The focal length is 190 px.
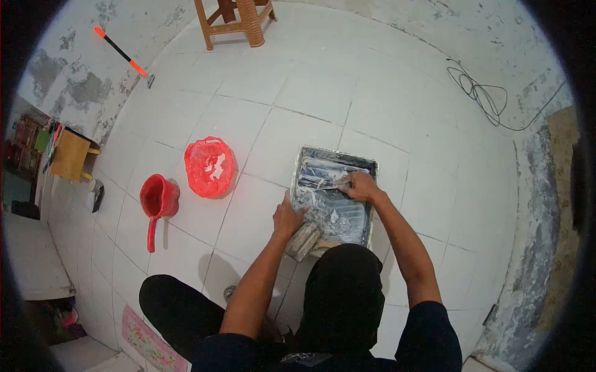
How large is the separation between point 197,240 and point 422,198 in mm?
900

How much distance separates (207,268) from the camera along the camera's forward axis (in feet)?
2.043

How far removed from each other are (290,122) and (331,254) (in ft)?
1.843

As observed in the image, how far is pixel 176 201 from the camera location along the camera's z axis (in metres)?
0.648

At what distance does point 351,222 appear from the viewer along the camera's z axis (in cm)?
60.0

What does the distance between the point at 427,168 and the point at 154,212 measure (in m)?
1.075

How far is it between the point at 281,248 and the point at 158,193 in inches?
18.47

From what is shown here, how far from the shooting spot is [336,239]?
585 millimetres

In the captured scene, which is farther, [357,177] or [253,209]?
[253,209]

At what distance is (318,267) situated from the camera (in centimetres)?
29.1

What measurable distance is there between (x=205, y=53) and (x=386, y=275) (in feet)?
4.583

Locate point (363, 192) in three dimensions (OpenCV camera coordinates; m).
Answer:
(0.195, 0.015, 0.513)

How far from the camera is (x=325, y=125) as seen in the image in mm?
710

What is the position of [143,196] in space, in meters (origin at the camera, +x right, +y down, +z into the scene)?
(-0.561, 0.037, 0.545)

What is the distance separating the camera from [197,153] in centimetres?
66.8

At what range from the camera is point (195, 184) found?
59.6cm

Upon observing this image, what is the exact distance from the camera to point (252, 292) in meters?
0.323

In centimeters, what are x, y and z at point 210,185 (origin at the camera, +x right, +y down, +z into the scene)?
(-28.0, -0.4, 59.5)

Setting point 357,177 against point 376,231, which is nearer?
point 357,177

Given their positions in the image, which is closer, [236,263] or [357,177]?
[357,177]

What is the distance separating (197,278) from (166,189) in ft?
1.170
